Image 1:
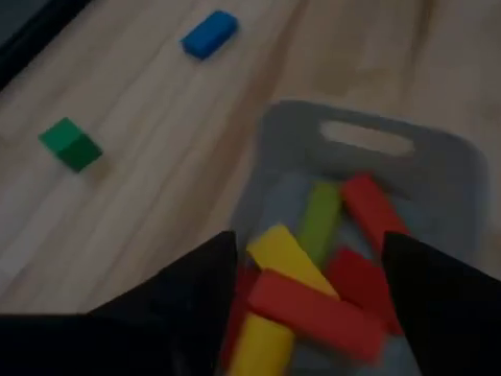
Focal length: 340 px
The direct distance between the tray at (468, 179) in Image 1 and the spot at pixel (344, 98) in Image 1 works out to 15.6 cm.
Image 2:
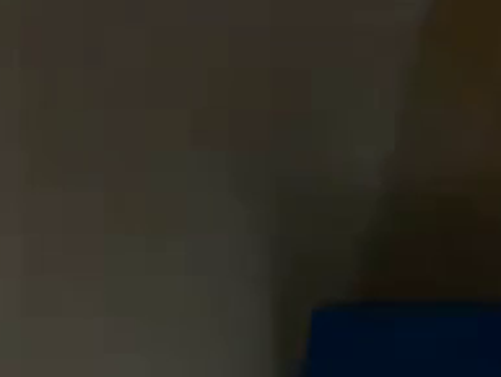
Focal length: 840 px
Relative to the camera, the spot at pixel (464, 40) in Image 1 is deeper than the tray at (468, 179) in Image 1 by 14.4 cm.
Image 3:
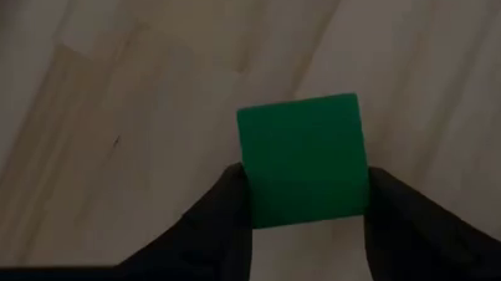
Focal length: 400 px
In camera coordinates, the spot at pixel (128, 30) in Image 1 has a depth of 40.5 cm.
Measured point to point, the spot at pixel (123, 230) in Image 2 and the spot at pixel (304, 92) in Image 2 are 2.6 cm apart.
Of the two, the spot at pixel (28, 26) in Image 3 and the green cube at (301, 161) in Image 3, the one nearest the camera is the green cube at (301, 161) in Image 3.
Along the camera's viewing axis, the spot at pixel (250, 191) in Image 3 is 9.6 cm out.
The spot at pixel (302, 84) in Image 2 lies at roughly 8.1 cm from the camera.
